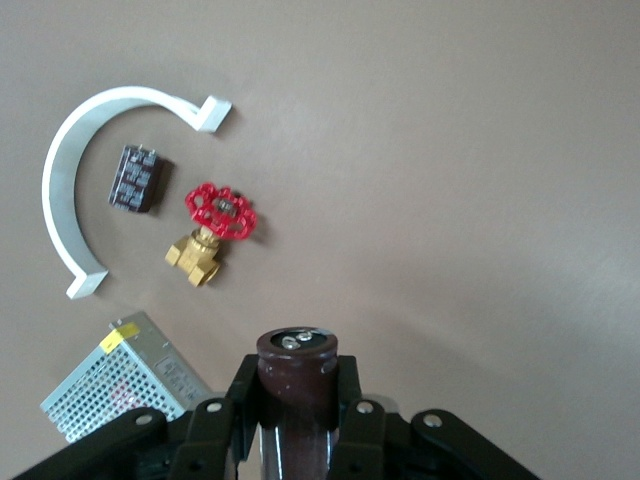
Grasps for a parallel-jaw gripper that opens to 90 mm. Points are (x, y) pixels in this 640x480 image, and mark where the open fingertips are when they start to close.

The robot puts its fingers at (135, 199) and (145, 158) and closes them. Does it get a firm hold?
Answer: No

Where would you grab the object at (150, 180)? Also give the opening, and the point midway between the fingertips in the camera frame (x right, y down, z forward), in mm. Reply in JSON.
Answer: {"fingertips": [[132, 217], [160, 144]], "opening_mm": 63, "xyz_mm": [-140, -50, 306]}

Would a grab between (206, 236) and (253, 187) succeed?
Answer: Yes

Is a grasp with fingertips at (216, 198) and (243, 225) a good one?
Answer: No

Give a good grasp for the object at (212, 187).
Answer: [[184, 178], [275, 247]]

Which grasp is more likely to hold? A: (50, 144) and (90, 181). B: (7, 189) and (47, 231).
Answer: A

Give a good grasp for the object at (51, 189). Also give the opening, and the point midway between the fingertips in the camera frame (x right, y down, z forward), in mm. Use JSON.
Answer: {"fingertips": [[87, 92], [96, 158]], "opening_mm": 52, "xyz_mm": [-187, -96, 311]}

